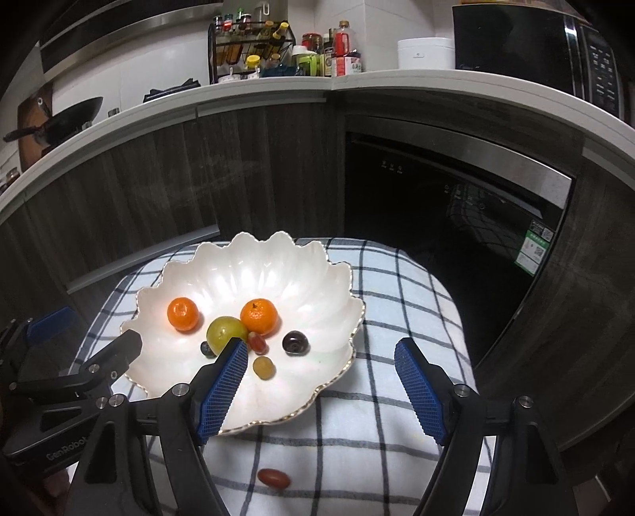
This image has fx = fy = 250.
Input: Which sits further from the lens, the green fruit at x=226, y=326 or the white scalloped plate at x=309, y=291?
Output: The white scalloped plate.
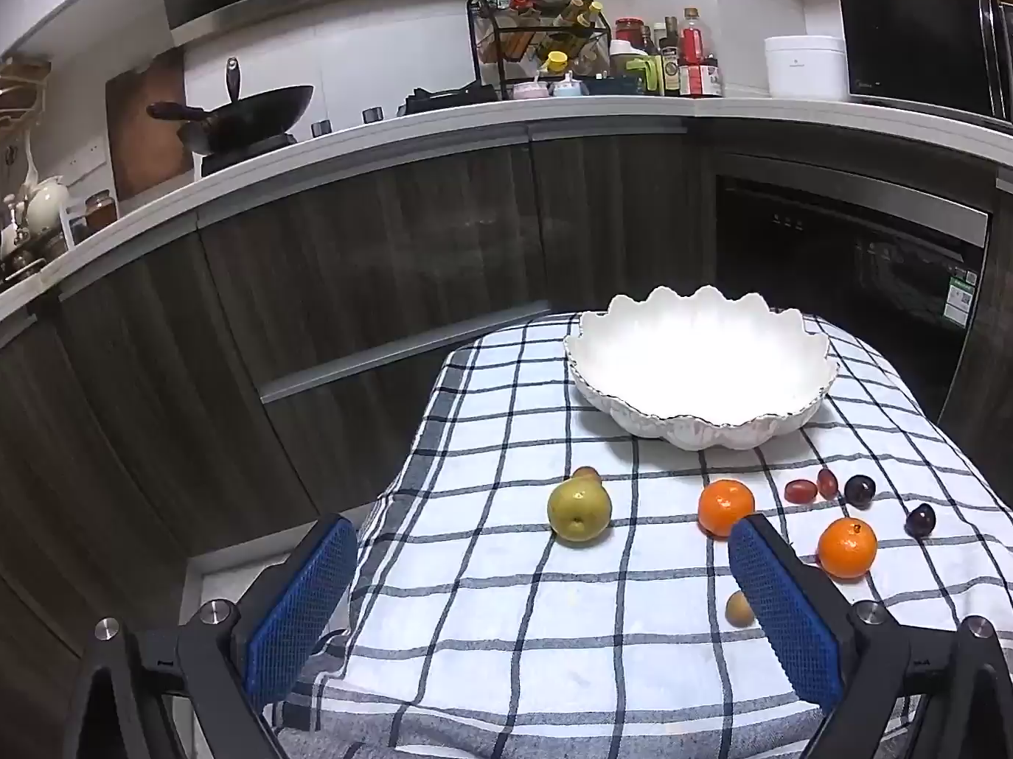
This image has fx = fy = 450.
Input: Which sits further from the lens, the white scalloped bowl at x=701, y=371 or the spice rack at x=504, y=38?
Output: The spice rack.
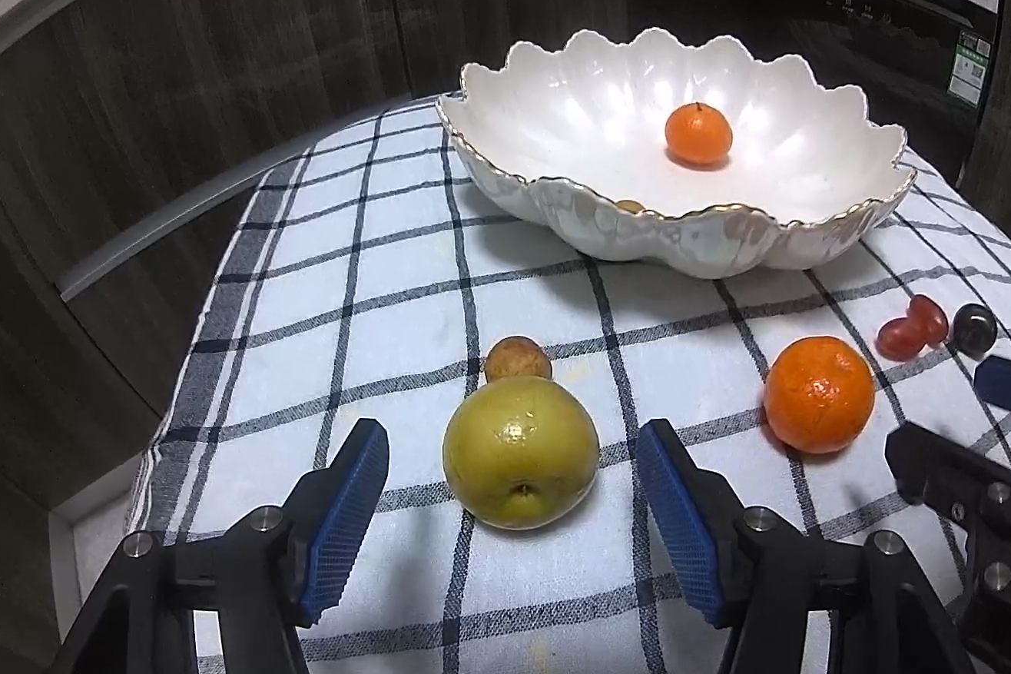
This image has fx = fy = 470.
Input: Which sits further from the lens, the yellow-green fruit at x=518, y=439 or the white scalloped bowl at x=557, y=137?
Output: The white scalloped bowl.
